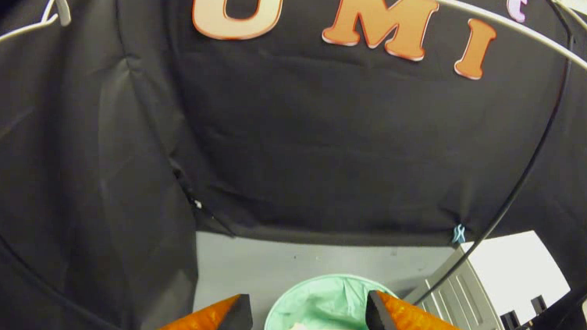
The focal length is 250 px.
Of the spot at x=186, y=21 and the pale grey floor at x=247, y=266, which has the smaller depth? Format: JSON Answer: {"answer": "spot at x=186, y=21"}
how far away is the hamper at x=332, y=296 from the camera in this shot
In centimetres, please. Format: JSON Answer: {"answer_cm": 63.5}
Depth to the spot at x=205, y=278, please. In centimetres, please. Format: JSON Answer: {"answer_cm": 101.3}
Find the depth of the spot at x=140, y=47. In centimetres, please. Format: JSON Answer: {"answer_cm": 62.7}
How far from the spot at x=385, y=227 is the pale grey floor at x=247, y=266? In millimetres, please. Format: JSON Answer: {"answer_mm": 718}
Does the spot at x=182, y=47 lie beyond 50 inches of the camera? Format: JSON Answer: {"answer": false}
